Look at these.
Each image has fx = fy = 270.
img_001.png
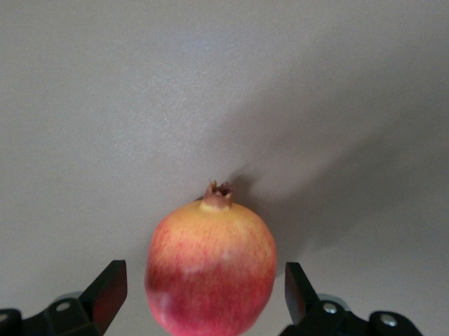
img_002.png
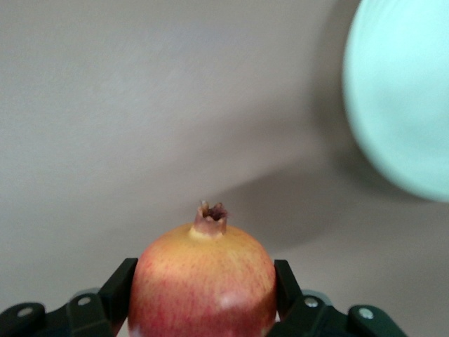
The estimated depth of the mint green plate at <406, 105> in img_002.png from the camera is 232mm.
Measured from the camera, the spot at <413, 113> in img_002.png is 234mm away.
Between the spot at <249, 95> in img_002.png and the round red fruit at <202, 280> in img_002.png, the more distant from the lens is the spot at <249, 95> in img_002.png.
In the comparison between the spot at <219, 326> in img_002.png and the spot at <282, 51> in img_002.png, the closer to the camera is the spot at <219, 326> in img_002.png.
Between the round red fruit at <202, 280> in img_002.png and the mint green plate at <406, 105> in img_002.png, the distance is 229mm.
